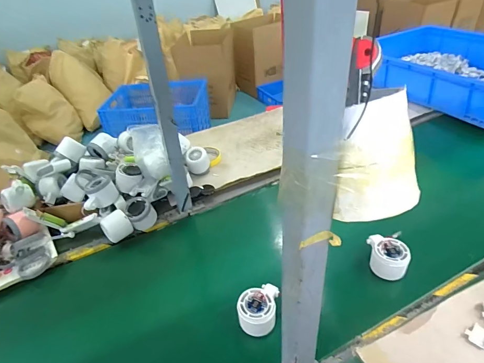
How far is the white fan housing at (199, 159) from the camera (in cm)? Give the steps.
Edge pixels: (198, 146), (198, 175)
Actual size ≈ 7.5 cm
Size in pixels = 175 - 146 = 29 px
Focal length ≈ 340 px
Depth = focal length × actual size / size in pixels = 340 × 7.5 / 29 = 87.9 cm
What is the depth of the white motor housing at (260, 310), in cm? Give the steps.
Edge pixels: (263, 284), (263, 337)
Actual size ≈ 8.4 cm
Size in pixels = 337 - 284 = 53 px
Depth = focal length × actual size / size in pixels = 340 × 8.4 / 53 = 53.9 cm
